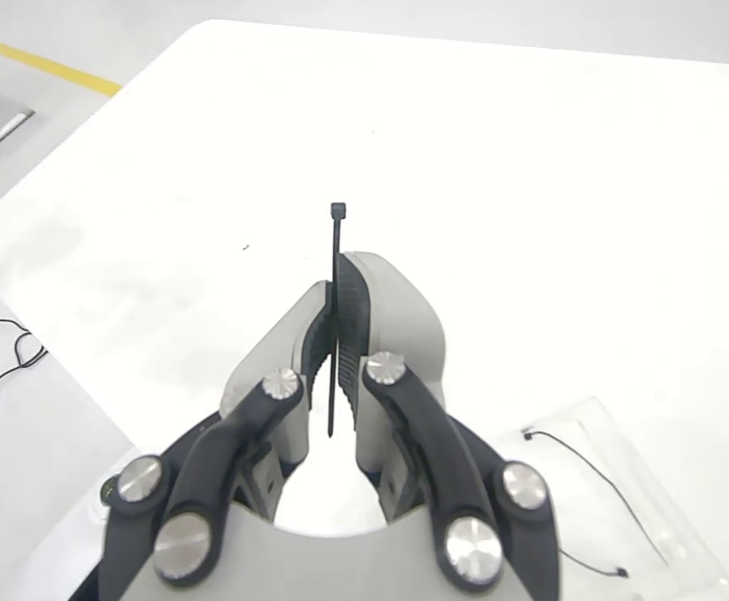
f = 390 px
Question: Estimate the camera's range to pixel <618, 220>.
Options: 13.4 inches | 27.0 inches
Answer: 13.4 inches

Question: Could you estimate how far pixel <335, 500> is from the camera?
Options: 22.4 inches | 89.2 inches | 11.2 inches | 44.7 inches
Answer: 11.2 inches

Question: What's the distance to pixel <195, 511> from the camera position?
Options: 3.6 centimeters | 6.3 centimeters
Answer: 6.3 centimeters

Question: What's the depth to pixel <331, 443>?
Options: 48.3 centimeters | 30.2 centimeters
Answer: 30.2 centimeters

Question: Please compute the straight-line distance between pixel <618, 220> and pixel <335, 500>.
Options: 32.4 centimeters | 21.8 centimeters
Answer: 32.4 centimeters

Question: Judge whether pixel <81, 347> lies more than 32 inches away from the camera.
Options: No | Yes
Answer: No

